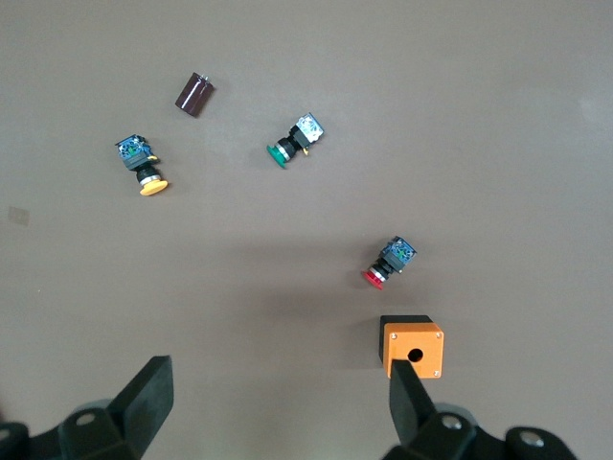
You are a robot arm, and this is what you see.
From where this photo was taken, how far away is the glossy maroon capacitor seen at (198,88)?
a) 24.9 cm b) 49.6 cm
b) 49.6 cm
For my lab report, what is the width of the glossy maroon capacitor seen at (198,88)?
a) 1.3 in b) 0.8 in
a) 1.3 in
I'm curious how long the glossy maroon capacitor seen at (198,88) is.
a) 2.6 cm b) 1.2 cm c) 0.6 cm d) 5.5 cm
d) 5.5 cm
